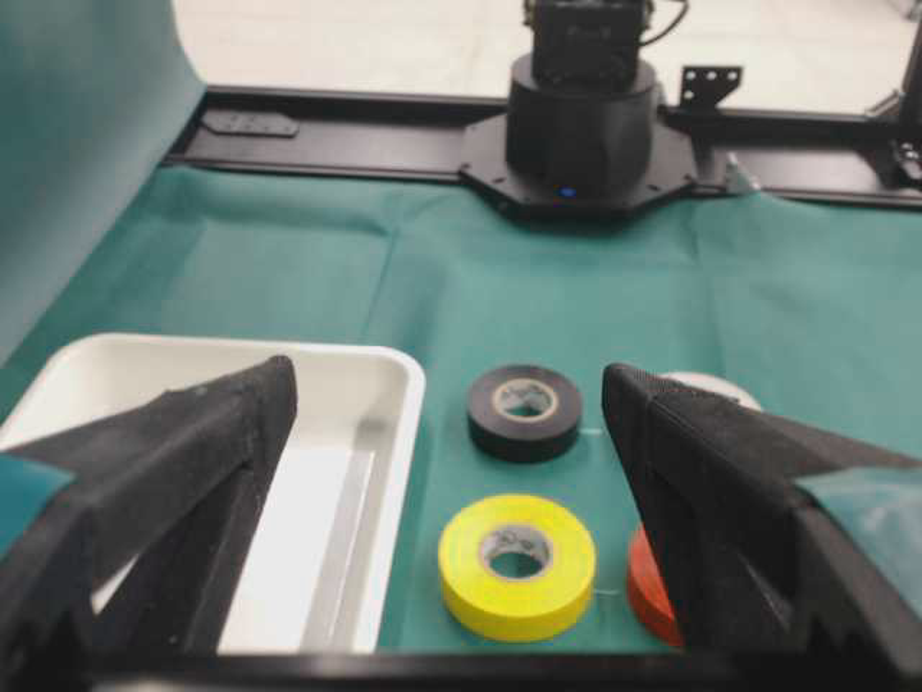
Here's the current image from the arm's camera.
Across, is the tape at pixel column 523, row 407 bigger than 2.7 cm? yes
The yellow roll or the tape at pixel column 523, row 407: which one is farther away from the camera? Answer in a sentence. Between the yellow roll and the tape at pixel column 523, row 407, the greater distance from the camera belongs to the tape.
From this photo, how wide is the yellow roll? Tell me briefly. The yellow roll is roughly 7.3 cm across.
